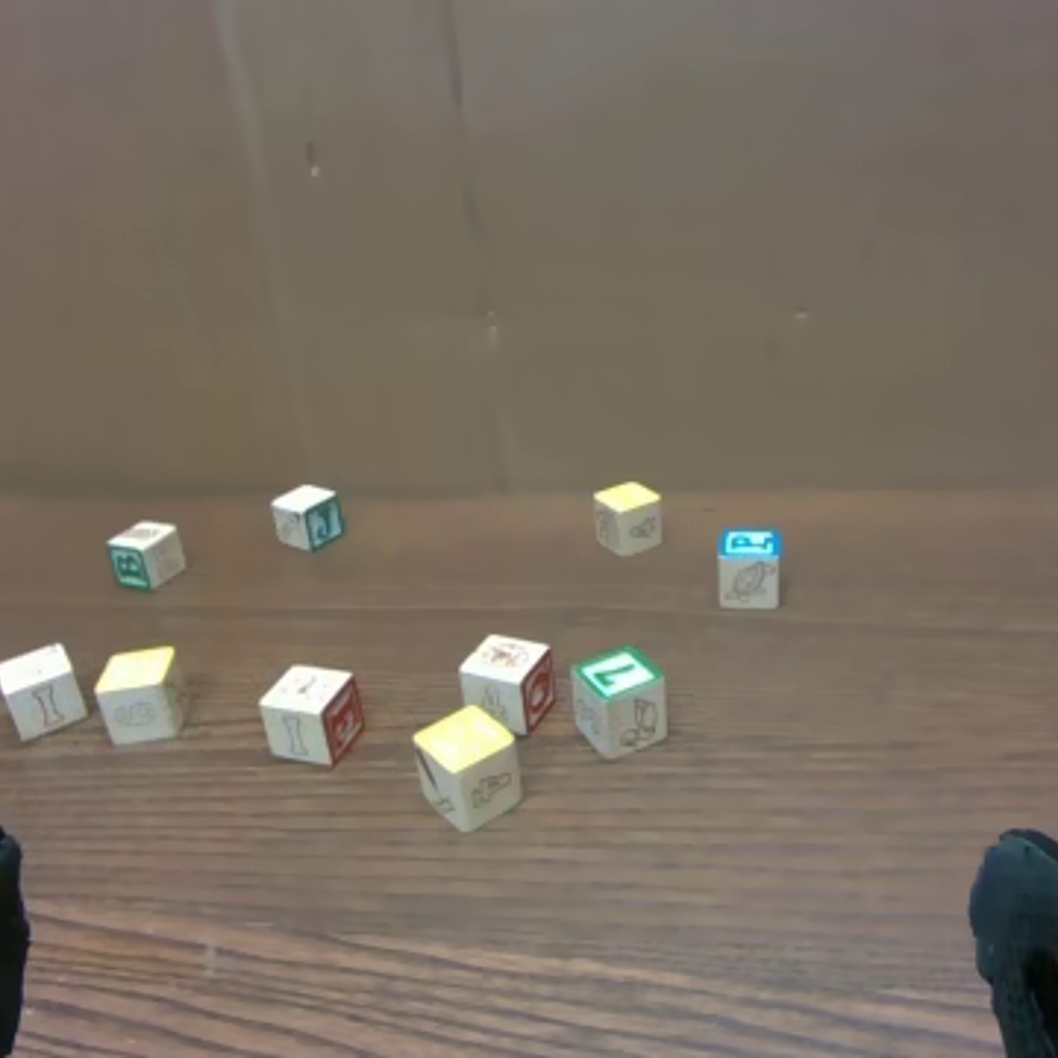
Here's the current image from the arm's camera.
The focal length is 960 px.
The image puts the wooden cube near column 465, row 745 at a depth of 14.3 inches.
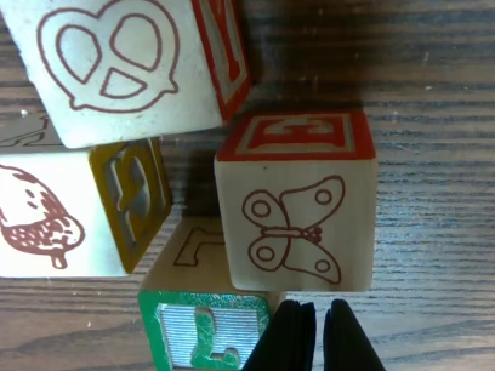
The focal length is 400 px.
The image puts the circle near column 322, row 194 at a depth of 2.8 inches.
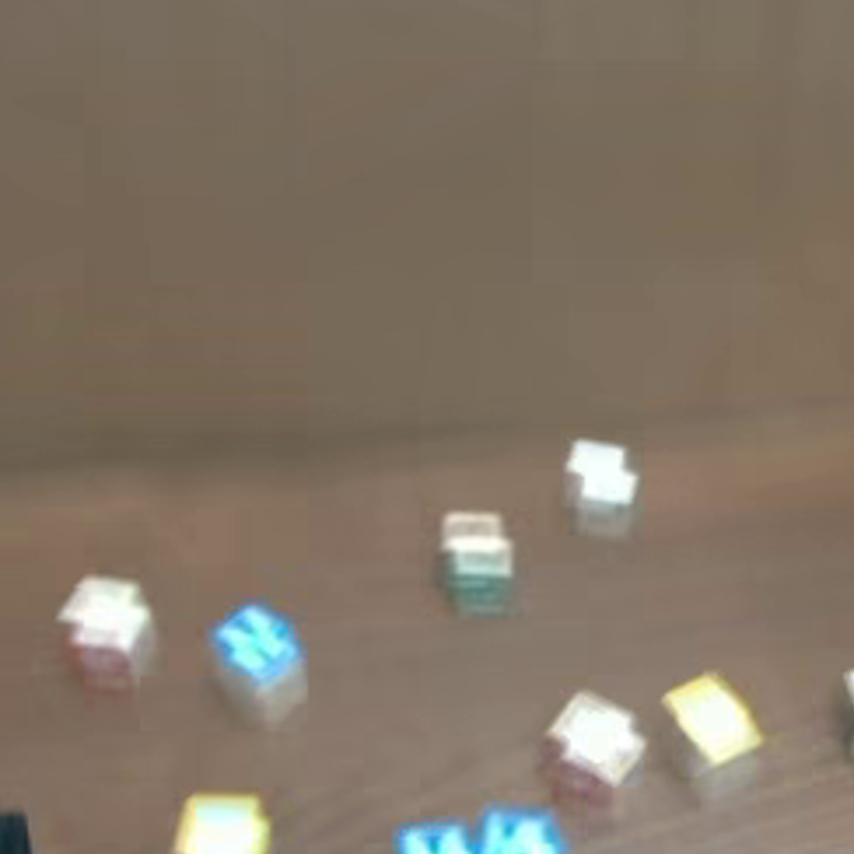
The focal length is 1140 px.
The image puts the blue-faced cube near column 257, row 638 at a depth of 22.2 inches.
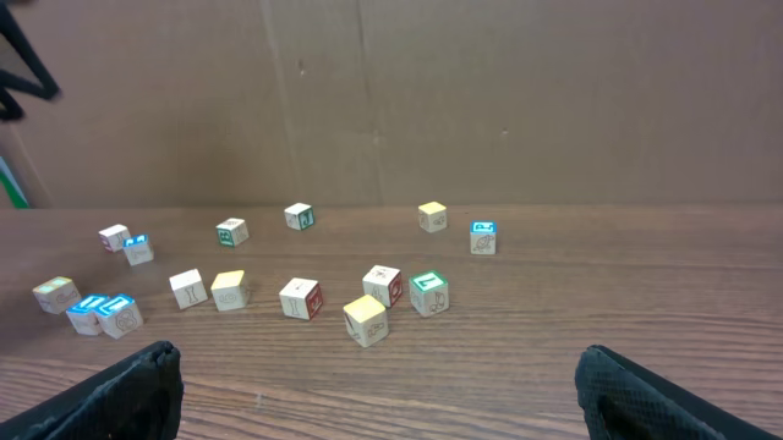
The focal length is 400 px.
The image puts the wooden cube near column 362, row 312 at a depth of 14.2 inches.
